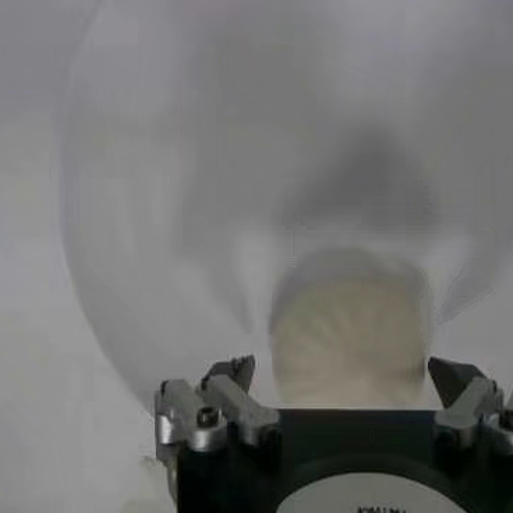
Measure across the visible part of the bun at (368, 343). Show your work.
Real size ~ 8.0 cm
Edge pixels: (273, 343), (427, 343)
Apparent size = 427 - 273 = 154 px
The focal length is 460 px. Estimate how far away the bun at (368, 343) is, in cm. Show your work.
Distance from the camera = focal length * real size / apparent size = 460 * 8.0 / 154 = 23.9 cm
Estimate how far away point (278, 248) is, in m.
0.244
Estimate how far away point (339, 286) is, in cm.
24.3
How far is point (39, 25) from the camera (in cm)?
22.9
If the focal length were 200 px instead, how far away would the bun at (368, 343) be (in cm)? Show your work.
Distance from the camera = focal length * real size / apparent size = 200 * 8.0 / 154 = 10.4 cm
